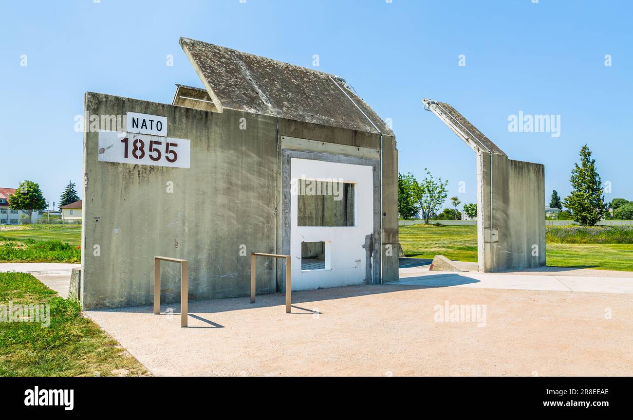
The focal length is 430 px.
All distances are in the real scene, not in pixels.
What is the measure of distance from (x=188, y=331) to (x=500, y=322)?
465cm

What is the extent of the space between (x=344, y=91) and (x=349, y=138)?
2.80 meters

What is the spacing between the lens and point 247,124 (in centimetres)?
905

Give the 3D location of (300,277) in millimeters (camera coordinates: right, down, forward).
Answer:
(-365, 1550, 9938)

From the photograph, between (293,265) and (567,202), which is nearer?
(293,265)

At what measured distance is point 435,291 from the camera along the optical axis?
9961 mm

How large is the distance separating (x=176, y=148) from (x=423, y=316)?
5.36 m

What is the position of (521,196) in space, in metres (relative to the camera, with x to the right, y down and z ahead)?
(7.11, -0.47, 14.97)

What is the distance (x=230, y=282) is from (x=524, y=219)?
11.0 metres

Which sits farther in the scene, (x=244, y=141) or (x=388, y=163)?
(x=388, y=163)

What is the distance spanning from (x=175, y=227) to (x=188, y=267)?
807 millimetres

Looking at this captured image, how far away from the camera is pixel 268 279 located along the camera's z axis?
930cm

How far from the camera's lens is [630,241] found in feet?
93.4

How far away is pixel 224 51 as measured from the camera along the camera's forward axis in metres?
11.0

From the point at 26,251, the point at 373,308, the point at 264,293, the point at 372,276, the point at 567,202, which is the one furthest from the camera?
the point at 567,202

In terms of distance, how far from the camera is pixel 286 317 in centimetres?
693

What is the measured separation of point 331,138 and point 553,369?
24.0ft

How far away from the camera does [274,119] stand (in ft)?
31.3

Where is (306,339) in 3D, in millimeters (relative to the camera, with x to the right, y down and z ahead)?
(-128, 1656, 5508)

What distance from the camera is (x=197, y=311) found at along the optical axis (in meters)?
7.35

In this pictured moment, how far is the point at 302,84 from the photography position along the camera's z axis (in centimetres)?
1188

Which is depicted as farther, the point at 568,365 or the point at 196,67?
the point at 196,67
